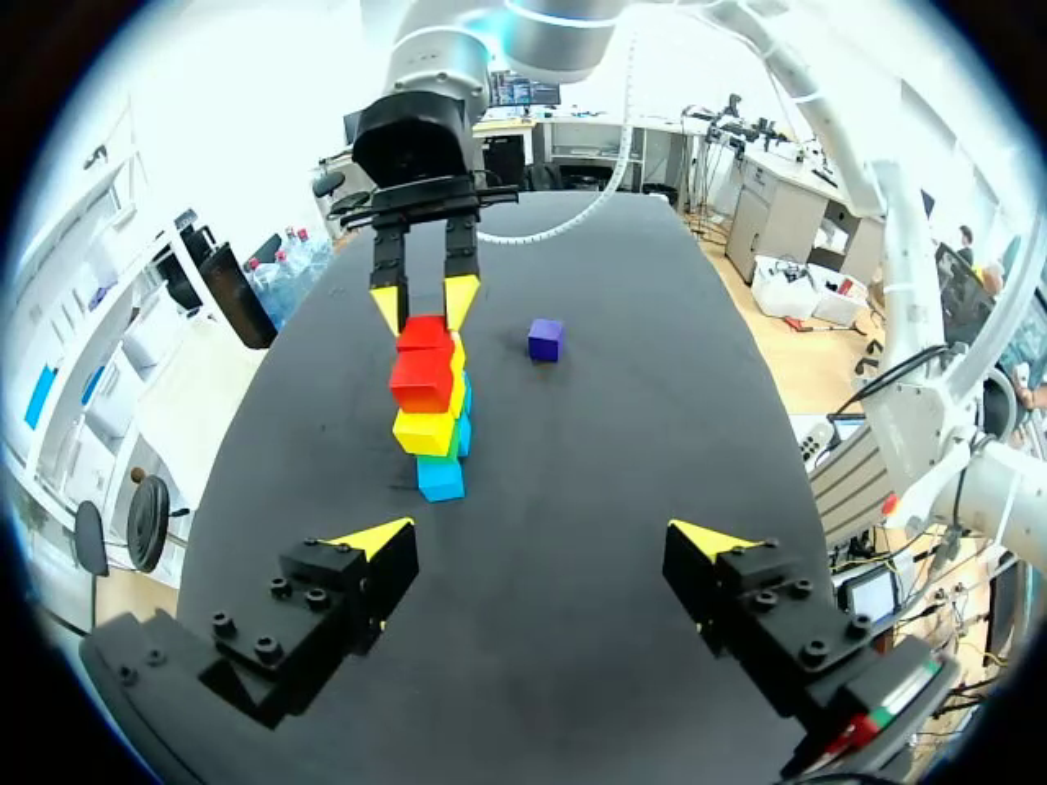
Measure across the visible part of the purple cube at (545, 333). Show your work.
Real span ≈ 4.4 cm
Edge pixels: (543, 361), (547, 319)
Span in pixels = sqrt((547 - 543)^2 + (361 - 319)^2) = 42 px
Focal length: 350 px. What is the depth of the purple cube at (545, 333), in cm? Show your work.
Depth = focal length * real span / span in pixels = 350 * 4.4 / 42 = 36.7 cm
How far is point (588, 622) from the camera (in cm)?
20.7
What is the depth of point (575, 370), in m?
0.35
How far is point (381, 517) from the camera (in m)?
0.26
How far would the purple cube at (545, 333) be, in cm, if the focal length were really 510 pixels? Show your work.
Depth = focal length * real span / span in pixels = 510 * 4.4 / 42 = 53.4 cm
